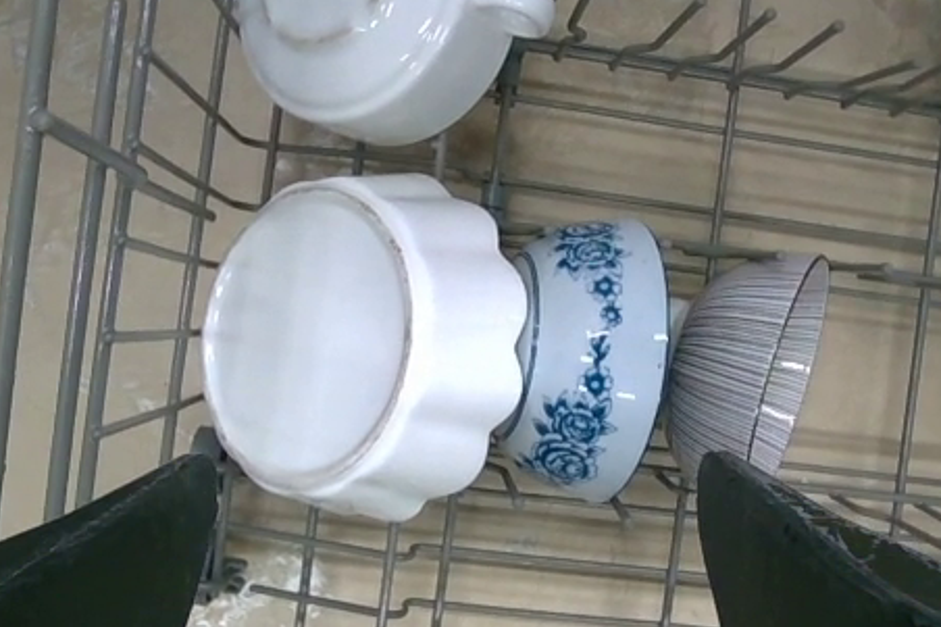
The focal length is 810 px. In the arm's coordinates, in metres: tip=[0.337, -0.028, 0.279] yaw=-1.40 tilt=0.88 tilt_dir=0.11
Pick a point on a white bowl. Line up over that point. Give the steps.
White bowl: pixel (367, 311)
Where the gripper would land: (441, 425)
Offset right in the image ≈ -0.026 m
Offset up in the image ≈ 0.039 m
Image right, in the arm's axes = (cos(yaw), sin(yaw)) = (cos(-1.40), sin(-1.40)) = (0.170, -0.985)
Image up, in the arm's axes = (-sin(yaw), cos(yaw)) = (0.985, 0.170)
Move = offset right × image right + offset up × image up = -0.026 × (0.170, -0.985) + 0.039 × (0.985, 0.170) = (0.034, 0.032) m
New position = tip + move = (0.337, -0.028) + (0.034, 0.032) = (0.371, 0.004) m
Distance to move = √(0.034² + 0.032²) = 0.047 m
Lined up before the move (within 0.02 m)? 0.047 ≥ 0.02, so no
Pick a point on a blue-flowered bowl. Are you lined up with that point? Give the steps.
Blue-flowered bowl: pixel (594, 348)
Where the gripper would land: (441, 425)
Offset right in the image ≈ 0.053 m
Offset up in the image ≈ 0.026 m
Image right, in the arm's axes = (cos(yaw), sin(yaw)) = (cos(-1.40), sin(-1.40)) = (0.170, -0.985)
Image up, in the arm's axes = (-sin(yaw), cos(yaw)) = (0.985, 0.170)
Move = offset right × image right + offset up × image up = 0.053 × (0.170, -0.985) + 0.026 × (0.985, 0.170) = (0.035, -0.048) m
New position = tip + move = (0.337, -0.028) + (0.035, -0.048) = (0.372, -0.076) m
Distance to move = √(0.035² + (-0.048)²) = 0.059 m
Lined up (within 0.02 m)? 0.059 ≥ 0.02, so no
